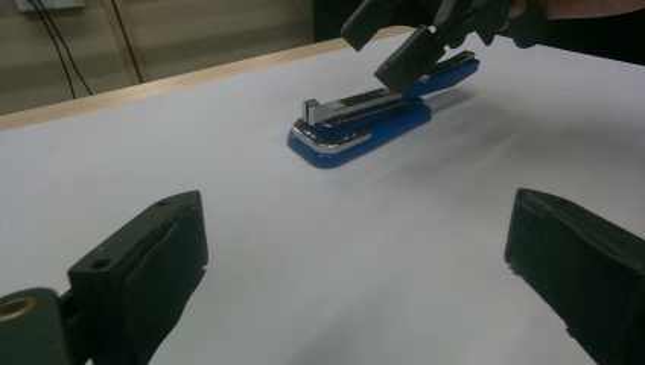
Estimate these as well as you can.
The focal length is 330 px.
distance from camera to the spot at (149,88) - 41.5 cm
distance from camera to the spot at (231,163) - 25.4 cm
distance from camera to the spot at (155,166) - 25.1 cm
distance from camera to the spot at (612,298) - 6.3 cm
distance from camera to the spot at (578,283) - 7.0 cm
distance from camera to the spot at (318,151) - 24.7 cm
